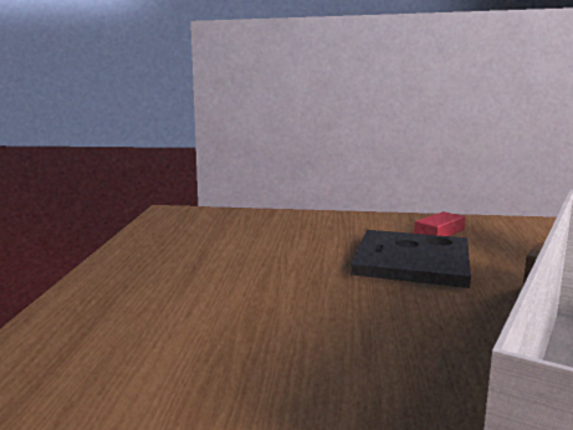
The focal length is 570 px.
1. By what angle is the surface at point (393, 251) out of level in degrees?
3
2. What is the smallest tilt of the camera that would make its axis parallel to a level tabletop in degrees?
16
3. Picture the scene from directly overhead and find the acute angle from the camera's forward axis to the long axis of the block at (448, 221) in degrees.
45
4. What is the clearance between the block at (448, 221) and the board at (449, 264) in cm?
1.3
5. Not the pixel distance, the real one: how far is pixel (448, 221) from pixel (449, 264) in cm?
12.9
